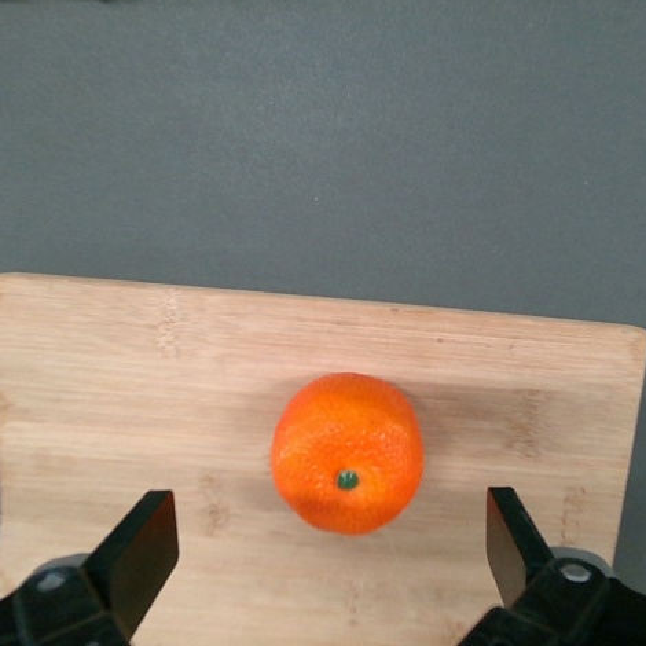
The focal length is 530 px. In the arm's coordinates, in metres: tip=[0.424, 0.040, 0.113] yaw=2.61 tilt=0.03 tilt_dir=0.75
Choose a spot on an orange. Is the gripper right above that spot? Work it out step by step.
Orange: at (345, 446)
Spot straight below the gripper: (343, 459)
Offset right in the picture ≈ 0.001 m
Offset up in the picture ≈ 0.005 m
Picture right, in the arm's axes = (cos(yaw), sin(yaw)) = (cos(2.61), sin(2.61)) = (-0.862, 0.507)
Picture up, in the arm's axes = (-sin(yaw), cos(yaw)) = (-0.507, -0.862)
Move = offset right · picture right + offset up · picture up = 0.001 · (-0.862, 0.507) + 0.005 · (-0.507, -0.862) = (-0.003, -0.004) m
New position = tip + move = (0.424, 0.040) + (-0.003, -0.004) = (0.421, 0.036) m
Distance to move = √((-0.003)² + (-0.004)²) = 0.005 m
Lined up (within 0.02 m)? 0.005 < 0.02, so yes
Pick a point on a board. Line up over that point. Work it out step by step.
Board: at (132, 388)
Spot straight below the gripper: (343, 459)
Offset right in the picture ≈ -0.110 m
Offset up in the picture ≈ 0.018 m
Picture right, in the arm's axes = (cos(yaw), sin(yaw)) = (cos(2.61), sin(2.61)) = (-0.862, 0.507)
Picture up, in the arm's axes = (-sin(yaw), cos(yaw)) = (-0.507, -0.862)
Move = offset right · picture right + offset up · picture up = -0.110 · (-0.862, 0.507) + 0.018 · (-0.507, -0.862) = (0.086, -0.071) m
New position = tip + move = (0.424, 0.040) + (0.086, -0.071) = (0.510, -0.031) m
Distance to move = √(0.086² + (-0.071)²) = 0.112 m
Already lined up (within 0.02 m)? 0.112 ≥ 0.02, so no
